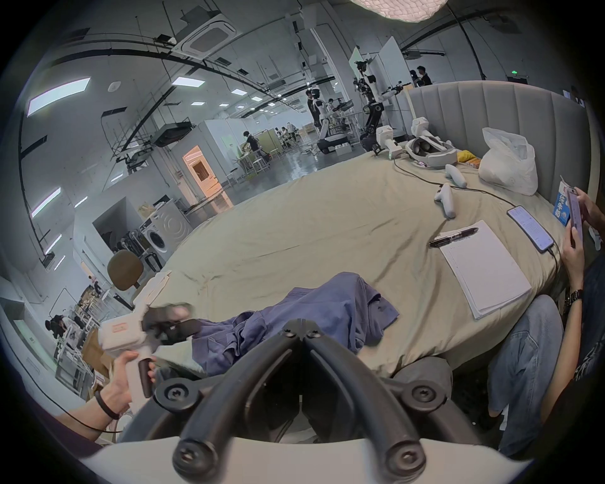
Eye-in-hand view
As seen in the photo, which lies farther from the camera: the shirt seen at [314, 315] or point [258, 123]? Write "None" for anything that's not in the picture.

Point [258, 123] sits farther back.

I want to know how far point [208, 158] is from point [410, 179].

Approximately 298.7 inches.

